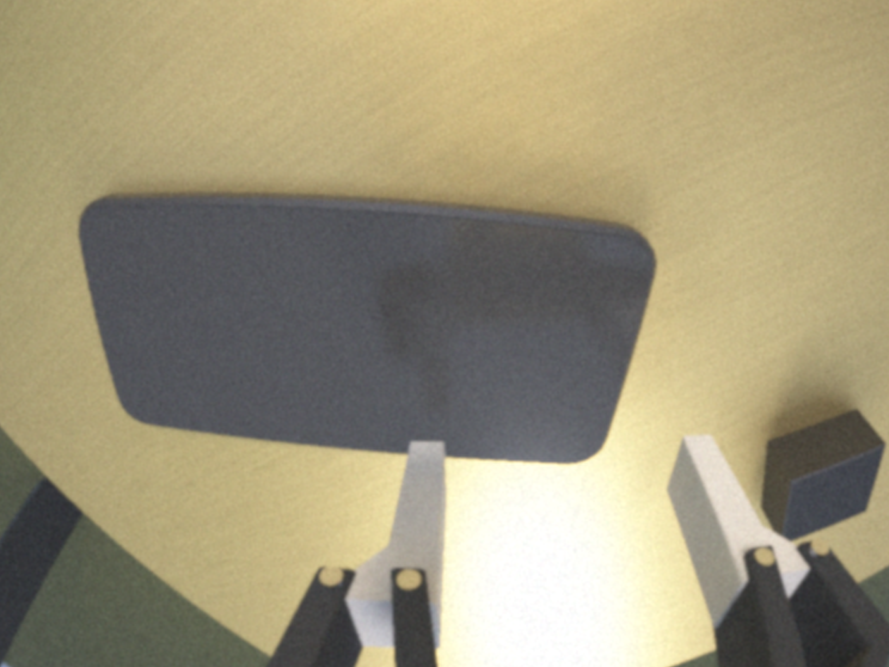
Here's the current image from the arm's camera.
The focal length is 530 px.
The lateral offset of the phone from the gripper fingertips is 51 millimeters left.
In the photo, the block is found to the right of the gripper.
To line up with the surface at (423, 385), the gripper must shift left.
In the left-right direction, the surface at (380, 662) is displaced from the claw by 74 millimeters left.
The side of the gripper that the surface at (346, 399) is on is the left.
